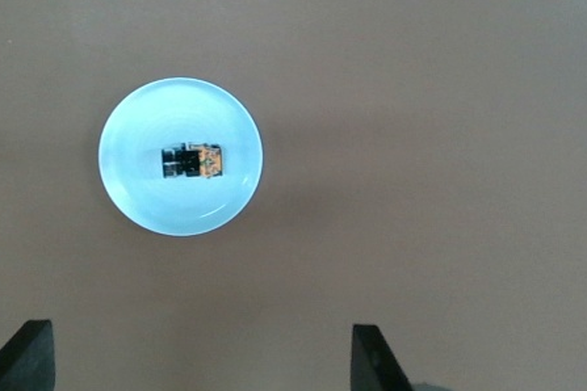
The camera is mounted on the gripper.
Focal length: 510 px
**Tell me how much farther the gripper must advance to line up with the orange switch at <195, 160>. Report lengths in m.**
0.415

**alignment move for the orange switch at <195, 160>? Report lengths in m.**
0.037 to the left, then 0.002 up

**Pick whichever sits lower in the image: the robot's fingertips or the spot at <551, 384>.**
the spot at <551, 384>

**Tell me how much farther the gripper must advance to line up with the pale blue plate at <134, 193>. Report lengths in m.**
0.433

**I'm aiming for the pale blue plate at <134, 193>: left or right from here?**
left

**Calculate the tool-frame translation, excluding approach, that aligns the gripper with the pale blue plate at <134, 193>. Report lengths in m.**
0.110 to the left, then 0.040 down

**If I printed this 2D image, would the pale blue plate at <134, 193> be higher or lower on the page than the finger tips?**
higher

